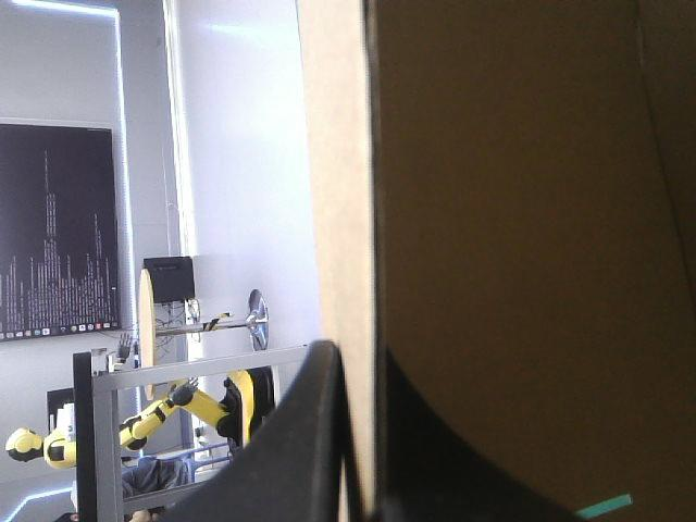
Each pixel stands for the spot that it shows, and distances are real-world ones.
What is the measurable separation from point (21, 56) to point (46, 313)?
1.592m

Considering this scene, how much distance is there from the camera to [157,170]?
11.733 ft

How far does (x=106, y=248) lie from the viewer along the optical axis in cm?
338.4

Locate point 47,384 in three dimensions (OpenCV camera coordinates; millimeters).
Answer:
(-1723, 875, 3161)

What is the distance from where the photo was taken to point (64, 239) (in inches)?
129.83

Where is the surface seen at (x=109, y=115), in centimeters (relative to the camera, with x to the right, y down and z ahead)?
(-151.3, -76.6, 350.2)

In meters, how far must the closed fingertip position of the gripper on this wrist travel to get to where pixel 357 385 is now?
0.031

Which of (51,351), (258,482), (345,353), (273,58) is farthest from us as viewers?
(51,351)

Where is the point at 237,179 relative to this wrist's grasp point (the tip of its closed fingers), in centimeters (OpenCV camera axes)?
(-49.8, -28.6, 239.6)

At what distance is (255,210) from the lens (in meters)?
2.358

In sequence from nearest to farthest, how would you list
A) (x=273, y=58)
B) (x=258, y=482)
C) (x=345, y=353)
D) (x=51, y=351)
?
(x=258, y=482), (x=345, y=353), (x=273, y=58), (x=51, y=351)

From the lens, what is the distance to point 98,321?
10.877 ft

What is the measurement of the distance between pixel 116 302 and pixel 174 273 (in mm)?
546

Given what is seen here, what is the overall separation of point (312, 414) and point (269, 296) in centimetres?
222.1

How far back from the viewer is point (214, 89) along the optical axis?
2.706 meters

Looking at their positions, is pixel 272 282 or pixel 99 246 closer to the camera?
pixel 272 282

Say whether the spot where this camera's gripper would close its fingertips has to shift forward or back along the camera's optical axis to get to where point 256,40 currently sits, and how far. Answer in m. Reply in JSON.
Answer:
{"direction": "forward", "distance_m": 2.140}

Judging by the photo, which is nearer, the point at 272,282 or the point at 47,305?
the point at 272,282

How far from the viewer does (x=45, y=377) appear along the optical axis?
124.41 inches

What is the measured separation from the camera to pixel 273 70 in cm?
213.9

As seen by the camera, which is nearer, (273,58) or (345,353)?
(345,353)

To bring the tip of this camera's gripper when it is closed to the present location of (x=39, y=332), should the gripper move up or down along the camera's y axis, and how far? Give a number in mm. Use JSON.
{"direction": "down", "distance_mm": 543}

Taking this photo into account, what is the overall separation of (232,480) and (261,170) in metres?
2.265

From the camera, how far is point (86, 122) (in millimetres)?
3438

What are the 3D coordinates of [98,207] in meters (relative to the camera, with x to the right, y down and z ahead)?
(-1.539, -0.170, 3.401)

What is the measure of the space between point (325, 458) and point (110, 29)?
4.088 meters
